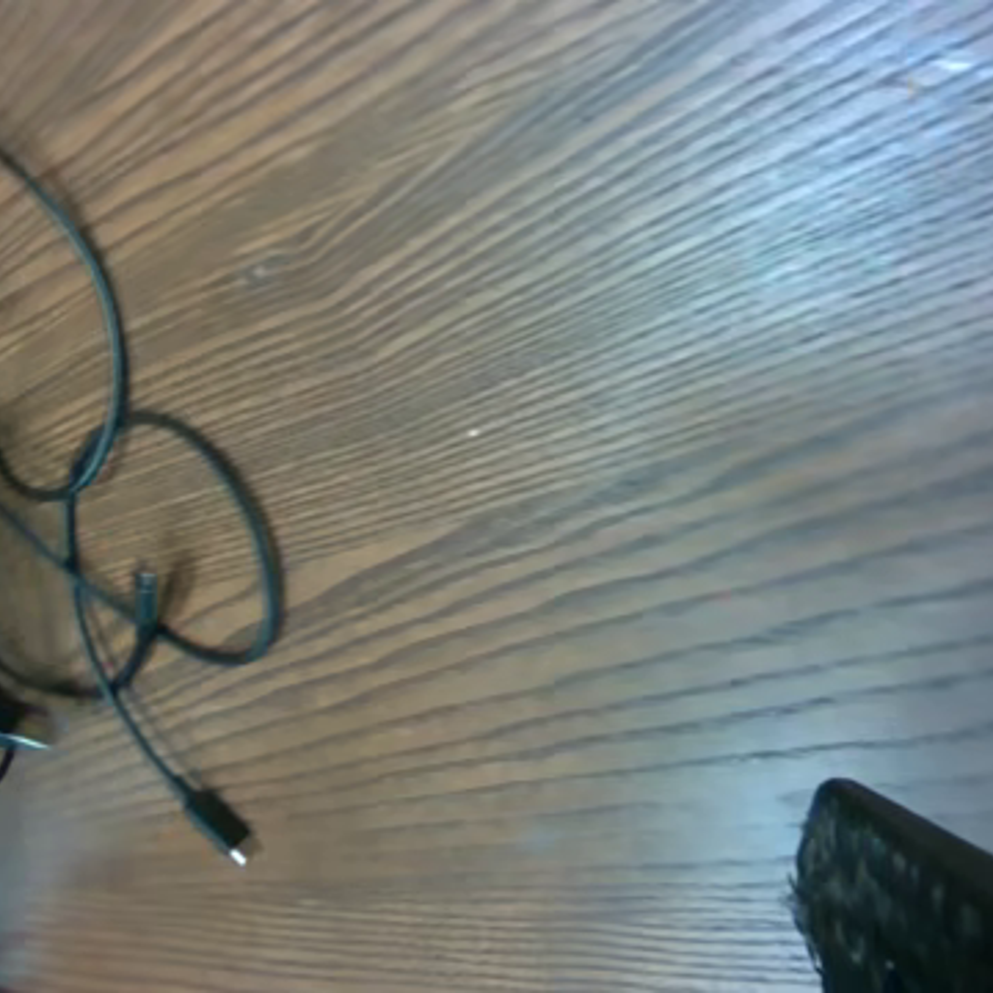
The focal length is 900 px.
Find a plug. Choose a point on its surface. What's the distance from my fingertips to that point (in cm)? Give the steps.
Where the fingertips would meet: pixel (368, 821), depth ≈ 9.5 cm
Plug: pixel (208, 812), depth ≈ 33.8 cm
Forward = object depth - fingertip depth = 33.8 - 9.5 = 24.3 cm
Right of the fingertips ≈ -6.1 cm
Down from the fingertips ≈ 8.6 cm
Straight-line distance = sqrt(forward^2 + right^2 + down^2) = sqrt(24.3^2 + (-6.1)^2 + 8.6^2) = 26.5 cm
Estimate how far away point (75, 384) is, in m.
0.322
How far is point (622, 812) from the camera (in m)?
0.240
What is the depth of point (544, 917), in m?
0.263
